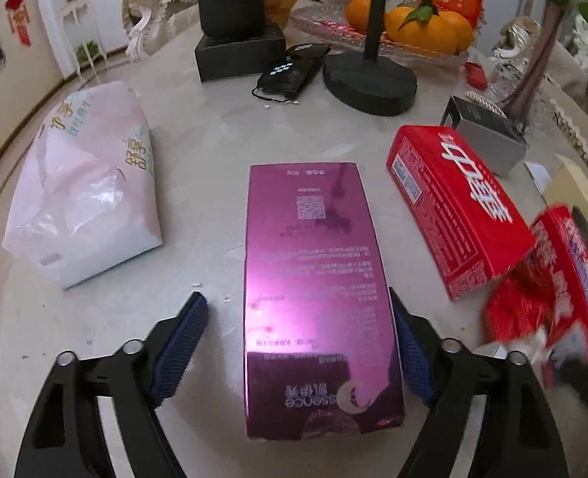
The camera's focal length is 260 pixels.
From where this photo was taken, how far away is the spot at x=223, y=90? Answer: Approx. 0.226 m.
which one is more distant the glossy magenta carton or the spot at x=470, y=292
If something is missing from the image, reply "N/A". Answer: The spot at x=470, y=292.
